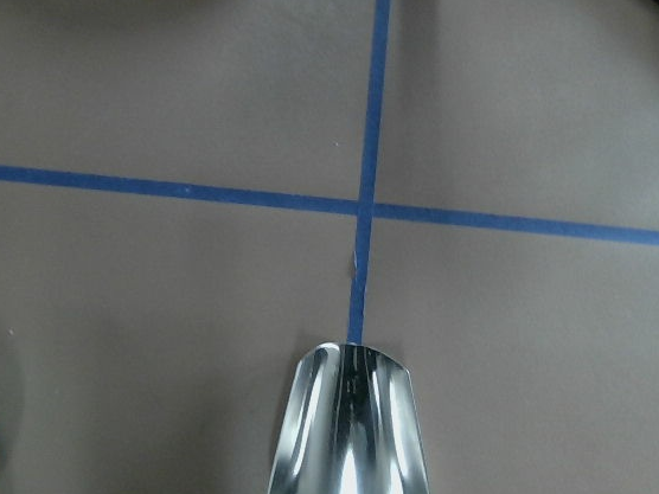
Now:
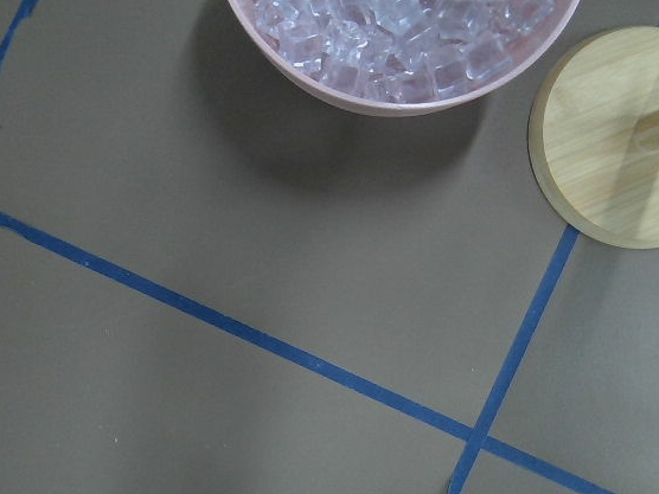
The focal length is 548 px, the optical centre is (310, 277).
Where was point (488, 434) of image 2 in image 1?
[374, 201]
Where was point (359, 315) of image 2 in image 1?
[211, 130]
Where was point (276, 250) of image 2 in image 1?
[108, 95]
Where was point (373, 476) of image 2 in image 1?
[279, 279]
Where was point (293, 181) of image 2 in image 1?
[102, 25]
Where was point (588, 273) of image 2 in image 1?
[415, 20]
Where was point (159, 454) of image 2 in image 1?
[58, 330]
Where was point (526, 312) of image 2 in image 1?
[370, 75]
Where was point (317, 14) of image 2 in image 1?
out of view
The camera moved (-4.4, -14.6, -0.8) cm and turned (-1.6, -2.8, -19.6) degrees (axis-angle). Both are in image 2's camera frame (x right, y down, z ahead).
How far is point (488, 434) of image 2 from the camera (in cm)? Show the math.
Match in image 1: (374, 201)
Lens distortion: small
Corrected for the turn = (374, 201) rotated by (1.6, 2.8, 19.6) degrees = (426, 216)
Disparity in y = 216 - 434 = -218 px
Pixels from centre = 216 - 277 = -61 px
Depth = (focal length * move down - pixels from centre * move ahead) / disparity = (548 * (-14.6) - (-61) * (-0.8)) / (-218) = (-8000.8 - 48.8) / (-218) = -8049.6 / (-218) = 36.9 cm
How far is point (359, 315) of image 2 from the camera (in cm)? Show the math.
Match in image 1: (211, 130)
Lens distortion: small
Corrected for the turn = (211, 130) rotated by (1.6, 2.8, 19.6) degrees = (295, 94)
Disparity in y = 94 - 315 = -221 px
Pixels from centre = 94 - 277 = -183 px
Depth = (focal length * move down - pixels from centre * move ahead) / disparity = (548 * (-14.6) - (-183) * (-0.8)) / (-221) = (-8000.8 - 146.4) / (-221) = -8147.2 / (-221) = 36.9 cm
